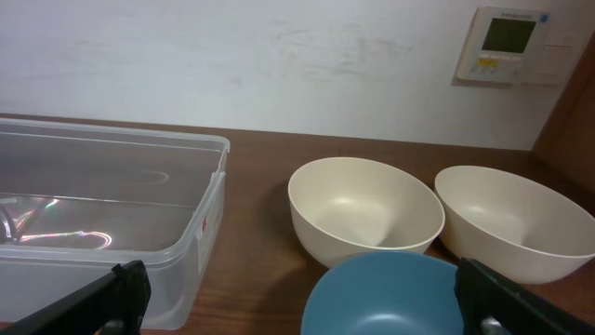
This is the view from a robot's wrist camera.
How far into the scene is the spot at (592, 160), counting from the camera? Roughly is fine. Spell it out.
twenty-one inches
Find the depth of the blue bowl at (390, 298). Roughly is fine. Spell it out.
ten inches
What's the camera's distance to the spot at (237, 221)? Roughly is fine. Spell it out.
fifteen inches
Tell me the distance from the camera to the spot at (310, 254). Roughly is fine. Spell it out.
twelve inches
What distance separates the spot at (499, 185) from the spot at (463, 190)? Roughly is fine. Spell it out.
two inches
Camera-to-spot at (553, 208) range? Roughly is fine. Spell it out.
fourteen inches
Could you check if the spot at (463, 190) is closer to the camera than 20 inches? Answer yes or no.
yes
